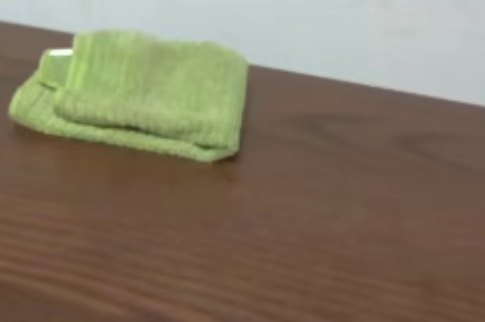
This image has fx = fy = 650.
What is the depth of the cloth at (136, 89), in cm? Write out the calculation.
Actual size ≈ 16.0 cm
Edge pixels: (36, 72), (243, 108)
Size in pixels = √((243 − 36)² + (108 − 72)²) = 210 px
Distance = focal length × actual size / size in pixels = 650 × 16.0 / 210 = 49.5 cm
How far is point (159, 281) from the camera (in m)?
0.356
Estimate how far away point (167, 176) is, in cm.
44.3
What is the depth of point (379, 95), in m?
0.600
